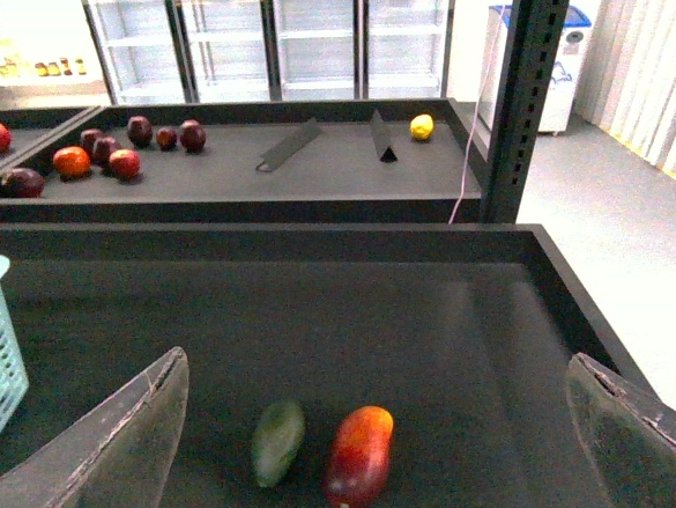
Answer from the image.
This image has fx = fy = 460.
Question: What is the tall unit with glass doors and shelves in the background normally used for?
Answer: It is normally used for storing and displaying goods, often chilled food or drinks.

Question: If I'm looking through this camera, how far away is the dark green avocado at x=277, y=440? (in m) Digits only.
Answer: 0.488

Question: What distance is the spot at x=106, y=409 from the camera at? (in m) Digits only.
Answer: 0.077

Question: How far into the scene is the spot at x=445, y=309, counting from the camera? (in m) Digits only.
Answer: 0.736

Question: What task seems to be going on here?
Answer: A gripper seems to be picking up or placing produce on a dark display shelf.

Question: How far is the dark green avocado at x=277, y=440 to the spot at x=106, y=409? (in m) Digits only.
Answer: 0.447

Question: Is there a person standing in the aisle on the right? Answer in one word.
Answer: No

